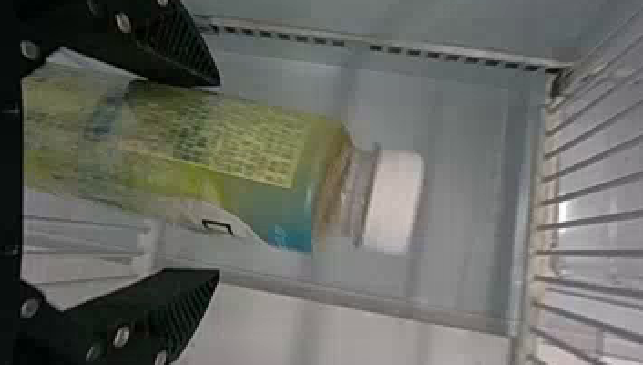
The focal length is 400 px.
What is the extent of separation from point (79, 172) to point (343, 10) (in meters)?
0.18

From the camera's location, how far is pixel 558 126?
0.825 feet

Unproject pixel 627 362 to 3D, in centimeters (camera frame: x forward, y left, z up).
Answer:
(25.1, -20.7, -12.2)

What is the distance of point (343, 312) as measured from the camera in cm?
28.3

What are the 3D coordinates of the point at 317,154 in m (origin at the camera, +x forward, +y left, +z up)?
(0.146, 0.001, 0.010)

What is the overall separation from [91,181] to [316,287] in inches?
7.08

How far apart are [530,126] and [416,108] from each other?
88 millimetres

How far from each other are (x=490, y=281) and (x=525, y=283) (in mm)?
27

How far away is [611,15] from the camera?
8.03 inches

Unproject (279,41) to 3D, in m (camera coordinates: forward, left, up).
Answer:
(0.309, 0.032, 0.110)

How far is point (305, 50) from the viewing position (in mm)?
312

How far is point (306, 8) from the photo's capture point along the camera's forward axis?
263 mm

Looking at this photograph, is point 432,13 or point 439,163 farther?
point 439,163

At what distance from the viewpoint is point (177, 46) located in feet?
0.52

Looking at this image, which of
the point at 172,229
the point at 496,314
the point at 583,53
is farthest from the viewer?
the point at 172,229

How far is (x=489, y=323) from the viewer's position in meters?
0.28

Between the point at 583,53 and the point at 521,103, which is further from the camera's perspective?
the point at 521,103

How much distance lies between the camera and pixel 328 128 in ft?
0.51

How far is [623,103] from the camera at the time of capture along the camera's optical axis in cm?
18.7

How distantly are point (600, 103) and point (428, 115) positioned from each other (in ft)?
0.40

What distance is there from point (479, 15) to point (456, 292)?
0.622 feet

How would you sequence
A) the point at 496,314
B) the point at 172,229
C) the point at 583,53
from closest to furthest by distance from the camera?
1. the point at 583,53
2. the point at 496,314
3. the point at 172,229

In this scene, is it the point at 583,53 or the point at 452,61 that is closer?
the point at 583,53
